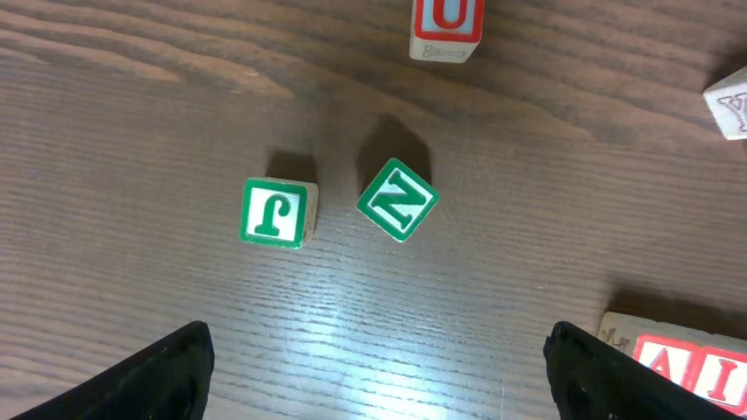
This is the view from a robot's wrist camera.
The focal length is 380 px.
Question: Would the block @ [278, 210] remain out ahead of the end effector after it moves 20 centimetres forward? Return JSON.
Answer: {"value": false}

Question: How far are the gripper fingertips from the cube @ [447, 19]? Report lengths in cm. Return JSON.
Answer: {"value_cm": 14.2}

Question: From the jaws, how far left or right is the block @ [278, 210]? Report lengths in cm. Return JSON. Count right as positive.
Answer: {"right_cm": -4.5}

